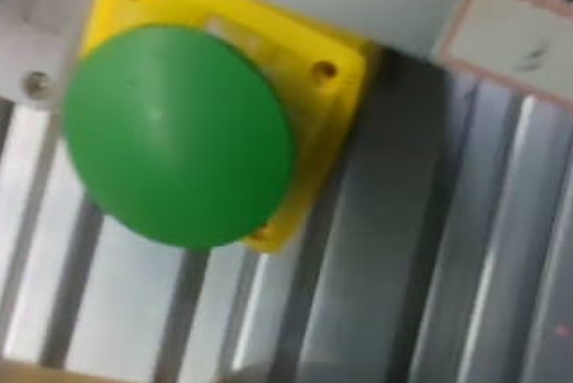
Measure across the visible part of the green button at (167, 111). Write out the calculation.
True size ~ 5.8 cm
Opposite edges: (133, 30), (224, 244)
Size in pixels = sqrt((224 - 133)**2 + (244 - 30)**2) = 233 px
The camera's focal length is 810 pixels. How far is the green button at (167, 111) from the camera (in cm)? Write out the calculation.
Distance from the camera = focal length * true size / size in pixels = 810 * 5.8 / 233 = 20.2 cm
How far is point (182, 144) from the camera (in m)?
0.198
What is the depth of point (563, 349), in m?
0.293
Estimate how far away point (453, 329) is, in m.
0.293
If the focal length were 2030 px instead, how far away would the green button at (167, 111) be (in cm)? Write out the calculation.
Distance from the camera = focal length * true size / size in pixels = 2030 * 5.8 / 233 = 50.5 cm
